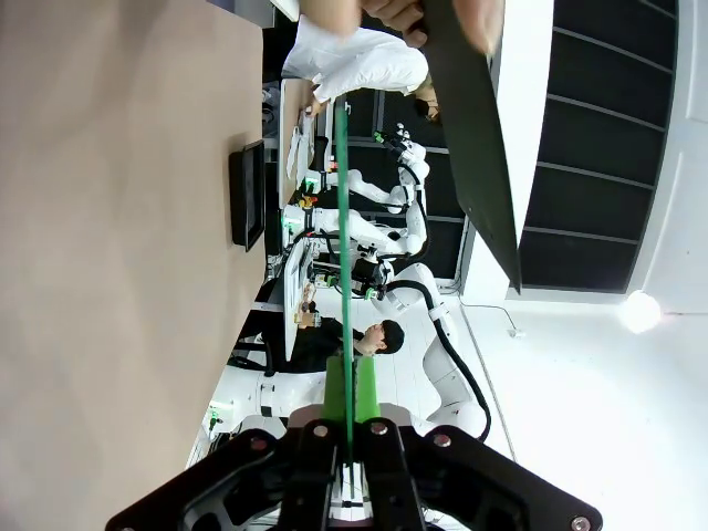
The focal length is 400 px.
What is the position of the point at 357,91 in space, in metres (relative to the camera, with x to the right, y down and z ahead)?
(0.053, -2.095, 4.342)

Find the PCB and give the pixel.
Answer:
[342, 254]

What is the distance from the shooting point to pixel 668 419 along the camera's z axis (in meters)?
3.265

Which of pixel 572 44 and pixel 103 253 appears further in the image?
pixel 572 44

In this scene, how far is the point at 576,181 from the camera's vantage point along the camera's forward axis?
4675 mm

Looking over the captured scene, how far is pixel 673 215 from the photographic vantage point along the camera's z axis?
4251 mm

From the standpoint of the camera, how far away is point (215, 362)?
623mm

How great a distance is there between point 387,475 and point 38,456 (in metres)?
0.266

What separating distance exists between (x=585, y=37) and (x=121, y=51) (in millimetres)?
5298

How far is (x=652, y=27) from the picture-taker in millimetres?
3463

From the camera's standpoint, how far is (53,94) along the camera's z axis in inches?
7.87

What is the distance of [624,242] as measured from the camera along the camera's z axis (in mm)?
5042

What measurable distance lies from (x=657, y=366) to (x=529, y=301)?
210.6cm

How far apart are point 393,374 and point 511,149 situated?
2.862 meters

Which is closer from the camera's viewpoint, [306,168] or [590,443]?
[306,168]

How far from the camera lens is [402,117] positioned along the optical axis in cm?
446.9

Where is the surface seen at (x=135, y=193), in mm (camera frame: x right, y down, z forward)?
(-210, -76, 342)

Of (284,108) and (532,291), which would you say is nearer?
(284,108)
